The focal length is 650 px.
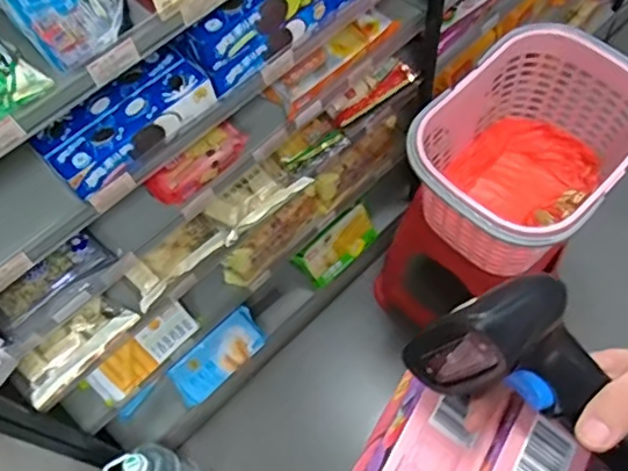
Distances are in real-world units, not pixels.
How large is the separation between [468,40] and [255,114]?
547mm

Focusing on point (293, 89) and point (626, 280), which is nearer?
point (293, 89)

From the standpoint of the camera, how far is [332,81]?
1043mm

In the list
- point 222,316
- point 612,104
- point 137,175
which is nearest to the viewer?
point 137,175

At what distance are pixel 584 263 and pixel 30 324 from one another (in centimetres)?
125.6

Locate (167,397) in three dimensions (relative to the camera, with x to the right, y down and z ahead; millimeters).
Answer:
(-324, 360, 1464)

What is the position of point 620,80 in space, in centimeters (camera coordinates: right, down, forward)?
(52.7, -26.7, 108.5)

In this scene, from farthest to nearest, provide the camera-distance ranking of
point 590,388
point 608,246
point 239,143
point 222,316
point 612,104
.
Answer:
point 608,246 > point 222,316 > point 612,104 > point 239,143 > point 590,388

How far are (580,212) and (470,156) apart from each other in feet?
1.11

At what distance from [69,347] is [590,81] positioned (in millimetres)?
991

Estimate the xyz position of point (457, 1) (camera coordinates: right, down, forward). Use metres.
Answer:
(0.273, -0.444, 1.215)

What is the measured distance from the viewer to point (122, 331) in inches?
41.48

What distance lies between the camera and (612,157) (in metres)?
1.19

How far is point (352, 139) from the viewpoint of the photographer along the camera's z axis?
118.3 cm

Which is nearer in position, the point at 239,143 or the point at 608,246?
the point at 239,143

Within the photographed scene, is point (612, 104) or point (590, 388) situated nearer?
point (590, 388)

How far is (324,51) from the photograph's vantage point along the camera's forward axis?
1.02m

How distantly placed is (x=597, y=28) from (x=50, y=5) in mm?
1786

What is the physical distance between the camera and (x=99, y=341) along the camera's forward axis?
1036mm

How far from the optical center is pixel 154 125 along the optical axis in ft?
2.65

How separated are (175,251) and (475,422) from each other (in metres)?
0.82

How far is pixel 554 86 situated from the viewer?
120.1cm

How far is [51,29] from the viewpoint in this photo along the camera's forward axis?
2.060 feet
